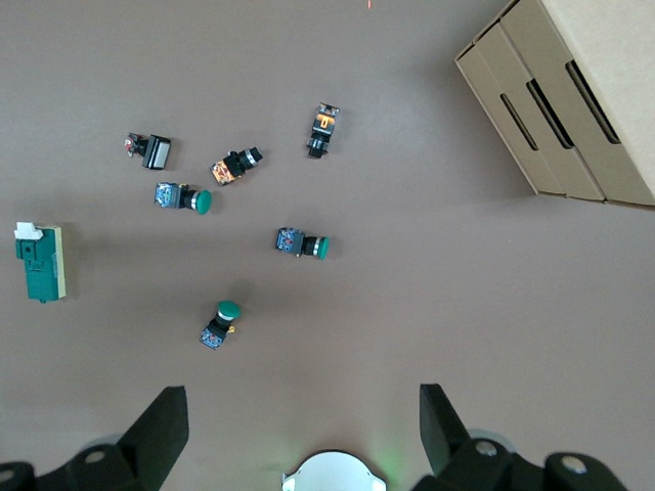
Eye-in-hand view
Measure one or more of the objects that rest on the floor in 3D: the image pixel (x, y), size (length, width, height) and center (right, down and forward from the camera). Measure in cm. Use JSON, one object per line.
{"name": "small toy robot", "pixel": [324, 121], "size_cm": [7.7, 3.1, 3.6], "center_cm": [-0.8, -16.8, 58.9]}
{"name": "small toy robot", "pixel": [155, 150], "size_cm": [6.6, 4.8, 3.3], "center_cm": [-27.6, -14.8, 60.7]}
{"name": "small toy robot", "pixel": [168, 194], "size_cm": [8.4, 3.8, 3.3], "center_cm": [-22.2, -7.5, 61.9]}
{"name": "small toy robot", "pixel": [289, 240], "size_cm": [8.1, 3.7, 3.0], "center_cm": [-3.8, -0.5, 62.6]}
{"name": "small toy robot", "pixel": [216, 331], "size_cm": [8.3, 4.0, 3.2], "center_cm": [-17.4, 13.0, 65.8]}

